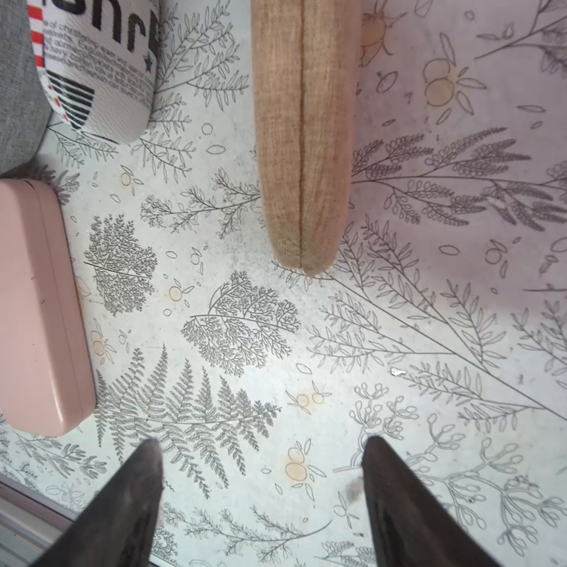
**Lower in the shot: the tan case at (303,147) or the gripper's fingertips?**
The gripper's fingertips.

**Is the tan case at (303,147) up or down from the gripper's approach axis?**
Up.

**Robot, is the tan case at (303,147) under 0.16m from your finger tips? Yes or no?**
Yes.

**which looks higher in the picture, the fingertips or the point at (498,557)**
The fingertips.

